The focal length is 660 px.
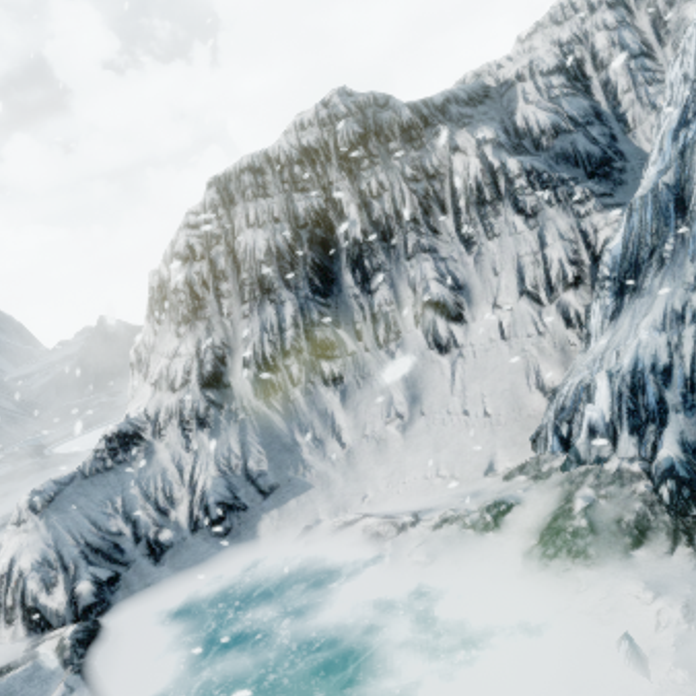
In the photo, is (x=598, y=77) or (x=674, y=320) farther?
(x=598, y=77)

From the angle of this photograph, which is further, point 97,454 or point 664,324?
point 97,454

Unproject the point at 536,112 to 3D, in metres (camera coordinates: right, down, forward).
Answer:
(2.93, -3.60, 11.07)

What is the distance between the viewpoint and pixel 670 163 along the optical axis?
7753 mm

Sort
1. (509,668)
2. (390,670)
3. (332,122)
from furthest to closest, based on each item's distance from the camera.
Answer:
(332,122), (390,670), (509,668)

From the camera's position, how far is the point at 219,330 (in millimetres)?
10028

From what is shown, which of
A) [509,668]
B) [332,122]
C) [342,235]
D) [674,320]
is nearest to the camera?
[509,668]

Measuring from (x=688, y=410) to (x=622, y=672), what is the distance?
2.50 metres

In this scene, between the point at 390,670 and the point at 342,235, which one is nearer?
the point at 390,670

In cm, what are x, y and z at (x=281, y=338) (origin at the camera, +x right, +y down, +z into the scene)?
(-98, -8, 961)

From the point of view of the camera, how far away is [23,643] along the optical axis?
6492 millimetres

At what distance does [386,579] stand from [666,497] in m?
2.36

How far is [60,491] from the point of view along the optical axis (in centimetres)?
833

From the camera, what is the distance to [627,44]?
11.5m

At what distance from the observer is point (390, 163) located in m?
10.9

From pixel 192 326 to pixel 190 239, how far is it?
60.5 inches

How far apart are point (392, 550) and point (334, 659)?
52.0 inches

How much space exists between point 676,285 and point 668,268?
31cm

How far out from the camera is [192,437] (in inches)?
348

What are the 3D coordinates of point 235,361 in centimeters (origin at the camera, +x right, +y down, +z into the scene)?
(-166, 24, 964)

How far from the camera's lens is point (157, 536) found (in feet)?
24.3

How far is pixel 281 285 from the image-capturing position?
9999 mm

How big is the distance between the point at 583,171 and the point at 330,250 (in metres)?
3.84
